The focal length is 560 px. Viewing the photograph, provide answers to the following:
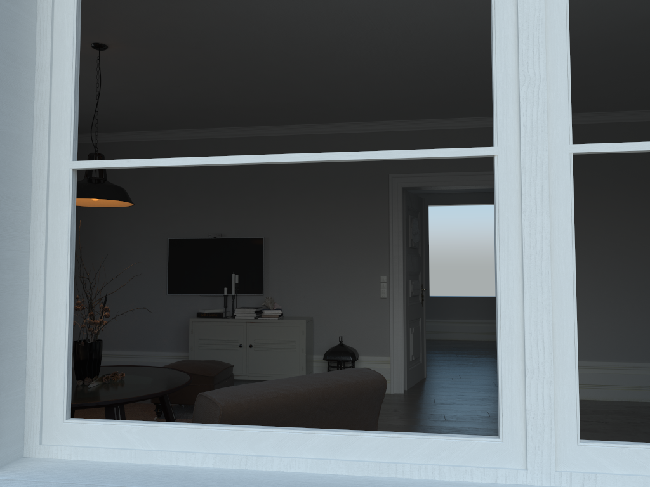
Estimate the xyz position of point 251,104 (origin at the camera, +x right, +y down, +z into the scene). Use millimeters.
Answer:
(-678, -1238, 5162)

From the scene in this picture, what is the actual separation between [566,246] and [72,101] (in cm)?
117

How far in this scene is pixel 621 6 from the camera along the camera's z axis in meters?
3.25

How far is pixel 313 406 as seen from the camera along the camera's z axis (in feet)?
6.82

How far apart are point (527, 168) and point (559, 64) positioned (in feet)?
0.76

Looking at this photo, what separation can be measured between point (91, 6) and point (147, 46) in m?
0.60

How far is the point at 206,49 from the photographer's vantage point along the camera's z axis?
3.87 meters

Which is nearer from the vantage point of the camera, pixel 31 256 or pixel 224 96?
pixel 31 256

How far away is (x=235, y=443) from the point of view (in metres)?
1.23

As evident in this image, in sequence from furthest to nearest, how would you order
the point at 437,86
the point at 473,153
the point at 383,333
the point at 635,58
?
the point at 383,333
the point at 437,86
the point at 635,58
the point at 473,153

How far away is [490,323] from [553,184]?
9.29 metres

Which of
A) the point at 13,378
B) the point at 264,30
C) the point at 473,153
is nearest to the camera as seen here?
the point at 473,153

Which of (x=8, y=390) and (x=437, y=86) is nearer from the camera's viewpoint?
(x=8, y=390)

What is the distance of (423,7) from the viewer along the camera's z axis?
326 centimetres

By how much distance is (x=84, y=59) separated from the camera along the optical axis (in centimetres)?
407

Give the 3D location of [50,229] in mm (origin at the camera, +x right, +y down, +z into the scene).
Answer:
(-650, -25, 1333)

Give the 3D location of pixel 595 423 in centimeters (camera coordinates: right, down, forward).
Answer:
(215, 146, 449)

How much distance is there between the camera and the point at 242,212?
5.97 m

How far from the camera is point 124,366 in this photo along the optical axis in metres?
4.30

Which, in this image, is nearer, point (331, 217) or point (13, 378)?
point (13, 378)

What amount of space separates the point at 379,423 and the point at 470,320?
5.96 metres

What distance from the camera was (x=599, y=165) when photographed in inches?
214

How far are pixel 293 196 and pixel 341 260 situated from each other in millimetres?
843
